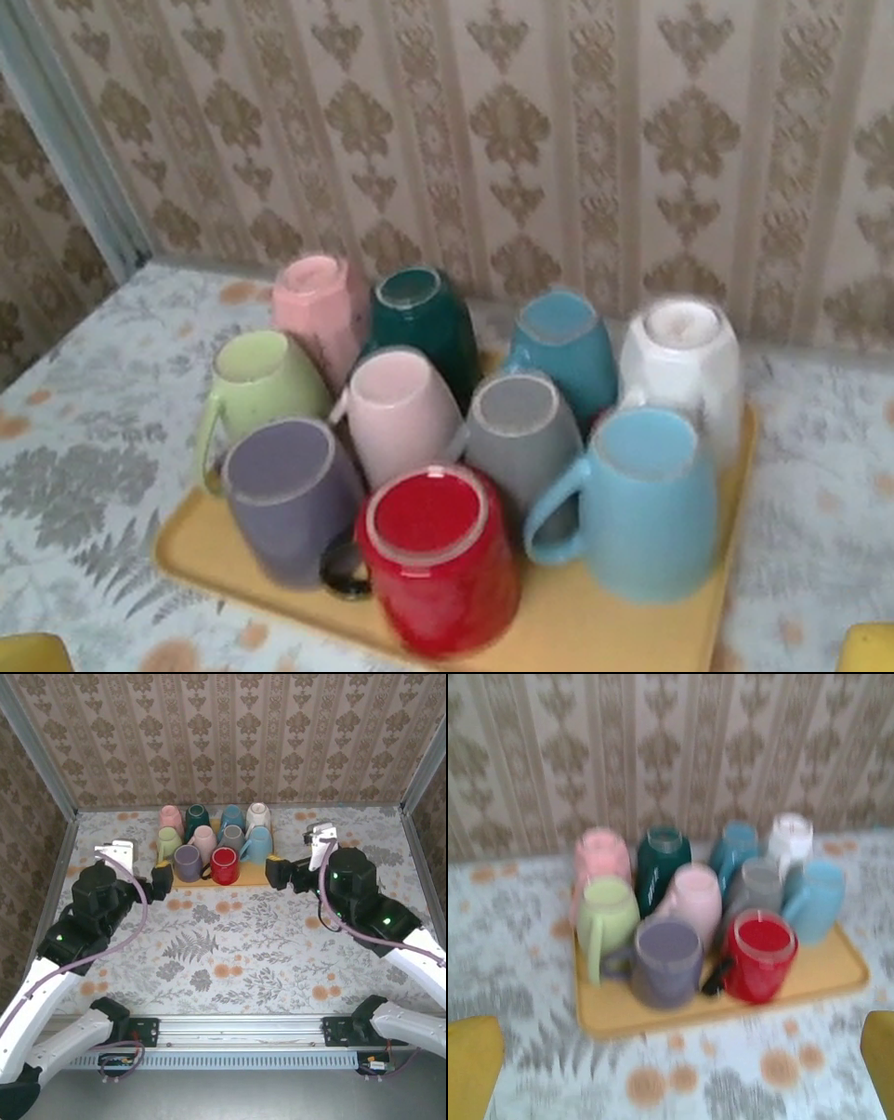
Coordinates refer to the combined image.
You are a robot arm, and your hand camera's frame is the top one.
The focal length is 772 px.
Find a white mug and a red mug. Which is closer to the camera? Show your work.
White mug: pixel (682, 363), depth: about 45.7 cm
Red mug: pixel (441, 560), depth: about 40.8 cm
Depths: 40.8 < 45.7
Answer: red mug
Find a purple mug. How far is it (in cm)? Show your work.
Location: (288, 493)
Edge pixels: (259, 428), (326, 552)
Apparent span = sqrt((326 - 259)^2 + (552 - 428)^2) = 141 px
Real span: about 9.2 cm
Depth = focal length * real span / apparent span = 772 * 9.2 / 141 = 50.4 cm
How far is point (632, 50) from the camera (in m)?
0.532
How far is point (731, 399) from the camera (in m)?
0.476
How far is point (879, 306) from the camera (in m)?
0.579
